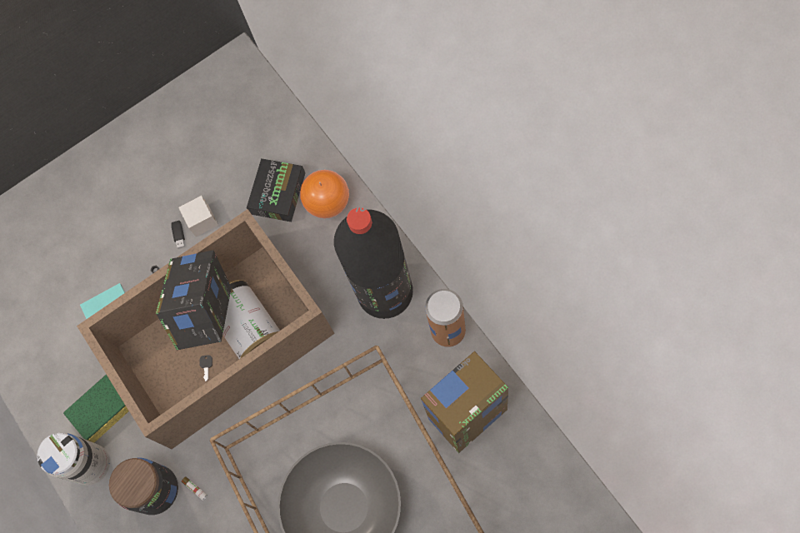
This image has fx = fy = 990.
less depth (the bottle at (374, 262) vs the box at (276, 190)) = the bottle
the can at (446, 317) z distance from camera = 4.5 feet
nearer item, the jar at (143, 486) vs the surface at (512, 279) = the jar at (143, 486)
